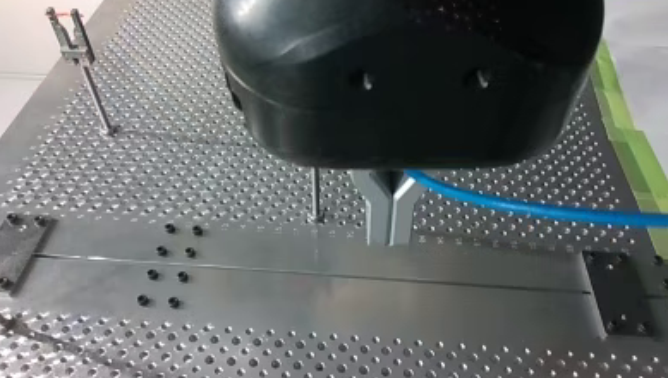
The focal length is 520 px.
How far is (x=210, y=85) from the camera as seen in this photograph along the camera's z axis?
2.497ft

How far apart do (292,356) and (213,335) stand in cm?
7.8

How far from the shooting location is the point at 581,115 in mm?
722

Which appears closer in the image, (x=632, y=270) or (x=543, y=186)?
(x=632, y=270)

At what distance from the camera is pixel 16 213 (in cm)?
58.6

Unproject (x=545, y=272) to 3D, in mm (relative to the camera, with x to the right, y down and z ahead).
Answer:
(222, 88, 544)

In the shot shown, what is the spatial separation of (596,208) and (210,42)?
24.05 inches

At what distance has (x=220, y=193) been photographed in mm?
617

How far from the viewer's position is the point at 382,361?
18.66 inches

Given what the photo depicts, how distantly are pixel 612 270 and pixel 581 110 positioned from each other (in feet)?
0.913

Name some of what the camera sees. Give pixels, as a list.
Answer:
- cable (528, 208)

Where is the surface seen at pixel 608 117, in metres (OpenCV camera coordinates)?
(0.381, -0.099, 0.721)

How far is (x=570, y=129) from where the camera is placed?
2.307ft

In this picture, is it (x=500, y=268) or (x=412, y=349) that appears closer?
(x=412, y=349)

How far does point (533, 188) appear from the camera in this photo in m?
0.628

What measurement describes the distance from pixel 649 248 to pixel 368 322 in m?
0.326

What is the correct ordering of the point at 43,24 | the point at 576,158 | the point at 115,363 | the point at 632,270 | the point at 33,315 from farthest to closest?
the point at 43,24 → the point at 576,158 → the point at 632,270 → the point at 33,315 → the point at 115,363

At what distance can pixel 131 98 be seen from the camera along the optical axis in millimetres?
738
